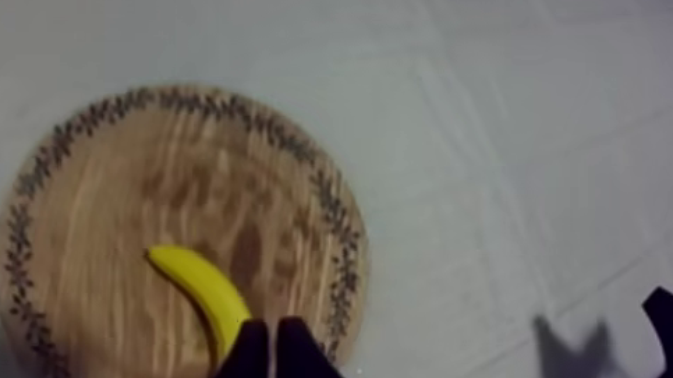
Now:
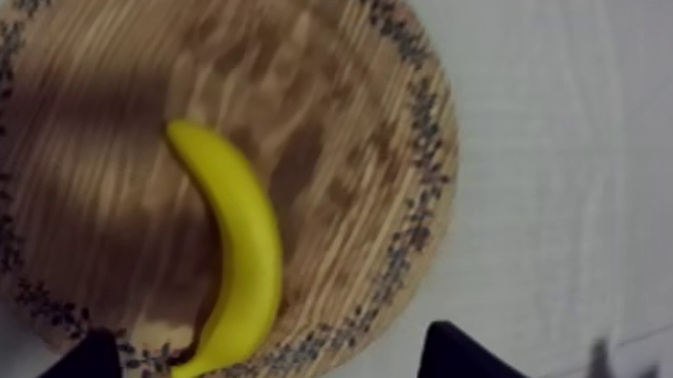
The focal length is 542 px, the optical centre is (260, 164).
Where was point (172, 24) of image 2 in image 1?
[133, 182]
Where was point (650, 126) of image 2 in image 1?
[518, 142]
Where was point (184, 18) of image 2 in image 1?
[141, 176]
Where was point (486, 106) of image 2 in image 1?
[374, 175]
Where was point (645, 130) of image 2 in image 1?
[515, 147]
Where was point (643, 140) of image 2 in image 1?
[515, 155]
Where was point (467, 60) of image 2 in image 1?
[349, 147]
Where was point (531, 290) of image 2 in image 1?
[457, 295]
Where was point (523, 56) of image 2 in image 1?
[392, 129]
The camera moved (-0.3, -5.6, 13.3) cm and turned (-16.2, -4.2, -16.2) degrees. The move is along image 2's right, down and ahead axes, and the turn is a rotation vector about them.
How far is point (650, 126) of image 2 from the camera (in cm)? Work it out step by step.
Match in image 1: (518, 142)
Lens distortion: too large to triangulate
Depth ≈ 40.8 cm
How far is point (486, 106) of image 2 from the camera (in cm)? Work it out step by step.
Match in image 1: (374, 175)
Lens distortion: too large to triangulate
Depth ≈ 37.7 cm
